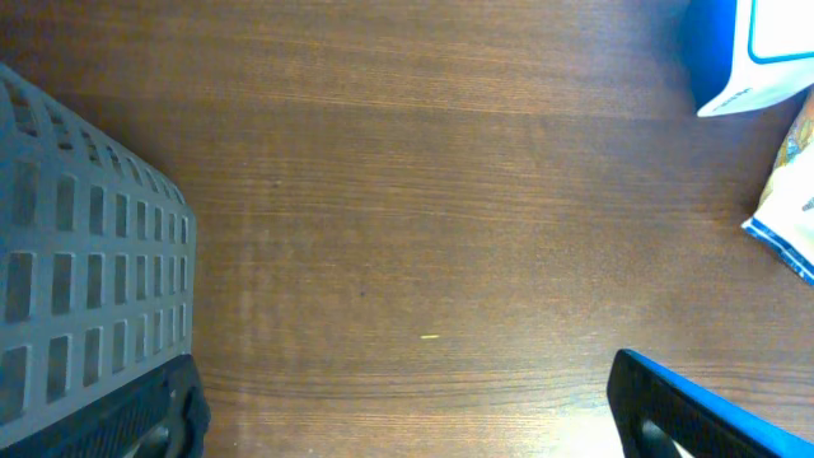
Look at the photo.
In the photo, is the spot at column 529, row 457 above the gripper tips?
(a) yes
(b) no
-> b
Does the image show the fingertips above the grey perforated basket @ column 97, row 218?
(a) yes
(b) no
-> b
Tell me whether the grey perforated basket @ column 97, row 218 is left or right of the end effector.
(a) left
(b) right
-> a
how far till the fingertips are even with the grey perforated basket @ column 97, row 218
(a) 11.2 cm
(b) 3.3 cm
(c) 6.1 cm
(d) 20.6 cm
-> a
